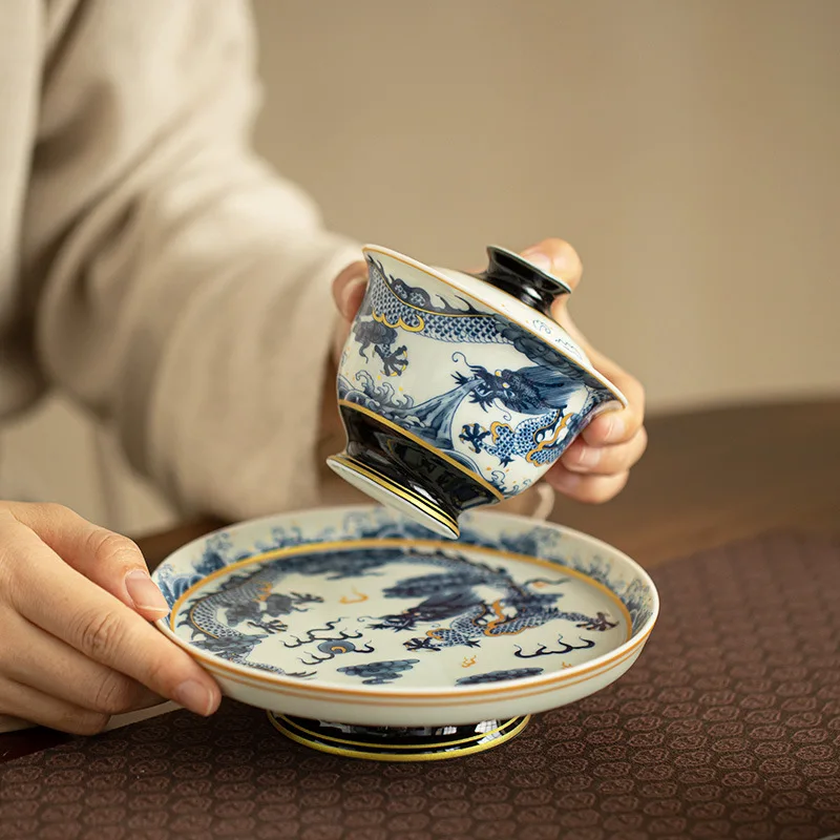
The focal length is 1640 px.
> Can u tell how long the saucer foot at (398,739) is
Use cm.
7.4 cm
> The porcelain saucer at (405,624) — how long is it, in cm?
16.5 cm
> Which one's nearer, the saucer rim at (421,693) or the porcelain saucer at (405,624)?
the saucer rim
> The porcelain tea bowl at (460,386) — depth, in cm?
52.7 cm
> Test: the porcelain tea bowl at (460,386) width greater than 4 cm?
yep
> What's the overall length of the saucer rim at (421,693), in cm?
14.4 cm
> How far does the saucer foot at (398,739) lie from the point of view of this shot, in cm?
49.7 cm
